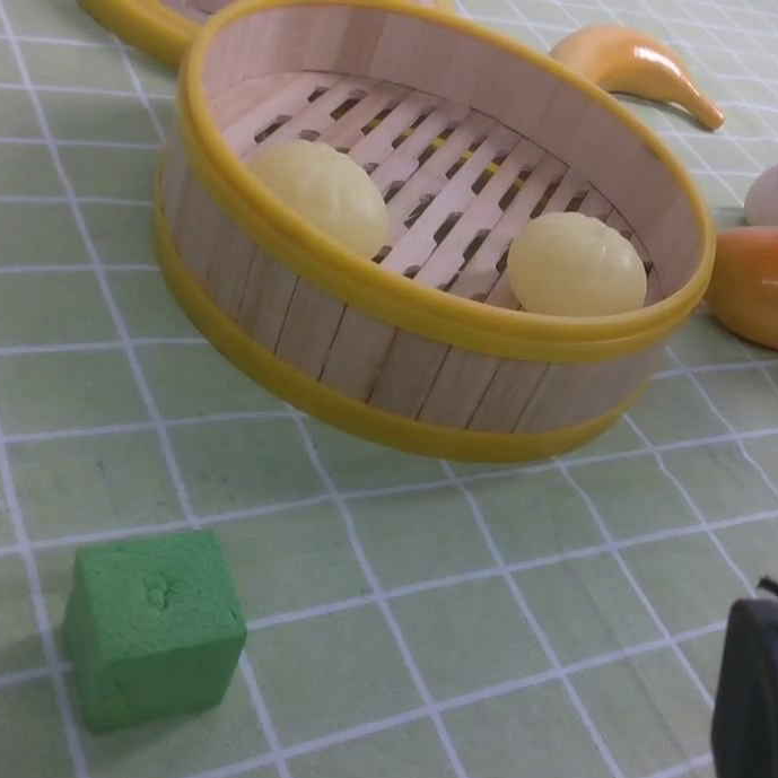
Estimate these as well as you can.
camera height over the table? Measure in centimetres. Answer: 25.0
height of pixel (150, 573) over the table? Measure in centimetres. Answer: 3.3
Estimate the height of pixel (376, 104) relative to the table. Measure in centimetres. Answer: 2.7
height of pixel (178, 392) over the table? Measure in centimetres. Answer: 0.0
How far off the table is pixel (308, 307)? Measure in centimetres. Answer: 4.1
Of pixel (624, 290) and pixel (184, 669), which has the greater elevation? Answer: pixel (624, 290)
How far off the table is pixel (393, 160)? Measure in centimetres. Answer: 2.7
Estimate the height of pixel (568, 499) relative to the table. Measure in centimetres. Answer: 0.0
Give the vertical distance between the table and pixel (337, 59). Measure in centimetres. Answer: 3.5
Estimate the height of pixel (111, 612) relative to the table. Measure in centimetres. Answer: 3.3
